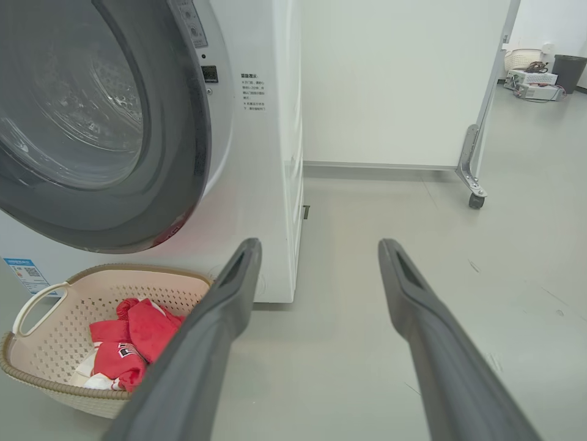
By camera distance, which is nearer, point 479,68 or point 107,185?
point 107,185

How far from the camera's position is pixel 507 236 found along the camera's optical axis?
814 mm

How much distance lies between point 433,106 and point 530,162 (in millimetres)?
669

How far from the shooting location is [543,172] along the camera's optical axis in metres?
1.140

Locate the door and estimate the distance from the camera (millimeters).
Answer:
(186, 122), 327 millimeters

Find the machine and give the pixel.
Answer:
[277,154]

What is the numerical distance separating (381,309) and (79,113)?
2.045ft

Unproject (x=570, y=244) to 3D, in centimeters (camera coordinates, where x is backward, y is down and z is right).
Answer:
(-77.3, 6.7, 76.0)

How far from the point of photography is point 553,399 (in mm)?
456

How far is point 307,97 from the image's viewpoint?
0.941 meters

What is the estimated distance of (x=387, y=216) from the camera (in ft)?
2.964

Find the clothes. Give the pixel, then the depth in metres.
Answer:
[135, 330], 0.473 metres

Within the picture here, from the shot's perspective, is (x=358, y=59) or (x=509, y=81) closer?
(x=358, y=59)

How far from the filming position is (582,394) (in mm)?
457

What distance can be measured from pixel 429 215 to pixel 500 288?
12.10 inches

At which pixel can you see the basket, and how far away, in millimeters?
(131,269), 544 millimeters

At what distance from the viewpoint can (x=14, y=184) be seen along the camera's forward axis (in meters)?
0.442

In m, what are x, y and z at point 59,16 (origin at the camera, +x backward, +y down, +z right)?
(-0.359, -0.248, -0.286)

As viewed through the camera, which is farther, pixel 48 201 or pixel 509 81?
pixel 509 81

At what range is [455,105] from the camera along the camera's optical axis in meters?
0.891

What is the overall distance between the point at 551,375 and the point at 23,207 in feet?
2.959
